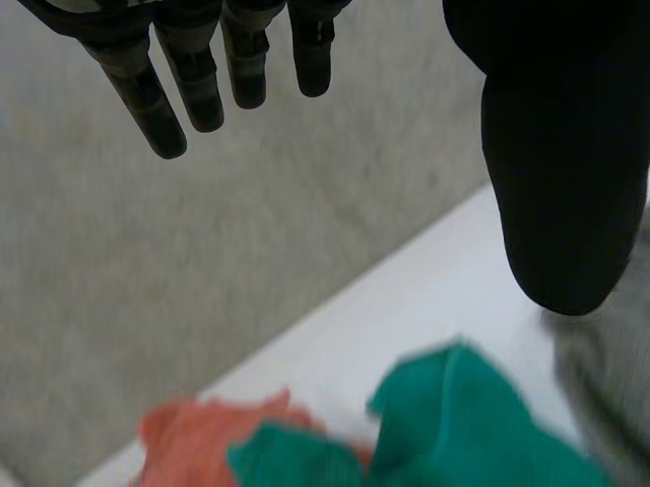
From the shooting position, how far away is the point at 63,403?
1.782 feet

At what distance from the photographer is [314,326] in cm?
60.9

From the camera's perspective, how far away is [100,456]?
56.2 centimetres

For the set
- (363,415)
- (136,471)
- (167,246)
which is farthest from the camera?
(167,246)

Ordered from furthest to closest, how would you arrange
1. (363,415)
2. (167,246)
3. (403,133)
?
(403,133) → (167,246) → (363,415)

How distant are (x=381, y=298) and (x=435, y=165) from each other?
1.044 ft

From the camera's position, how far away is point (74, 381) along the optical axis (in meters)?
0.55

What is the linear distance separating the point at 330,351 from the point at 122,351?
30.5 cm

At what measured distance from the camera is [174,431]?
0.43 meters

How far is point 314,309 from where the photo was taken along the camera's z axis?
0.67m

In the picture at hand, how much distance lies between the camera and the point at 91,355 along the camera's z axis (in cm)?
55.3

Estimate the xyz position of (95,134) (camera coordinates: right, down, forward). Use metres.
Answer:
(-0.316, -0.155, 0.544)

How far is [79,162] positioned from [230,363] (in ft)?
1.18

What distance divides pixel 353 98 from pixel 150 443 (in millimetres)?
585

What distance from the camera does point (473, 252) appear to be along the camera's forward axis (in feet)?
1.77

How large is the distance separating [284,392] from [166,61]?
486 millimetres

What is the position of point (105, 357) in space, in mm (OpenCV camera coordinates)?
(-312, 157, 559)

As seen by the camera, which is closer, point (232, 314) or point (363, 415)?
point (363, 415)

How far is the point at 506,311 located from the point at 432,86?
509mm

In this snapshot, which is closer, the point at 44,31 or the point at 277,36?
the point at 44,31

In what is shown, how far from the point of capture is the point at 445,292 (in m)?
0.48

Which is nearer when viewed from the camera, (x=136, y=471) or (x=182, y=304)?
(x=136, y=471)

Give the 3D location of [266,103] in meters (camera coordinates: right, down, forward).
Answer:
(-0.094, -0.226, 0.628)
